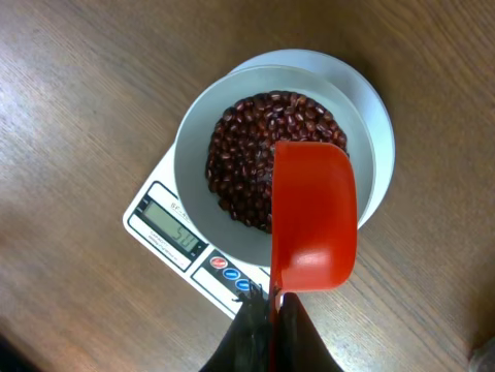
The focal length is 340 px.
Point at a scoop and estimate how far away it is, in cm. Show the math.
Location: (314, 196)
Edges: (272, 253), (355, 255)
Span in pixels = sqrt((355 - 272)^2 + (255 - 253)^2) = 83 px
True span: about 2.6 cm
Depth = focal length * true span / span in pixels = 340 * 2.6 / 83 = 10.7 cm
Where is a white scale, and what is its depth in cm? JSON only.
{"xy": [155, 220], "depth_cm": 28.6}
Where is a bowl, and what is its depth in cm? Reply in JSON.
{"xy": [242, 242], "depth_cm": 22.2}
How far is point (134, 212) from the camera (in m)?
0.287
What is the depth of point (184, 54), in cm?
27.1
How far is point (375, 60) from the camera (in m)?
0.254
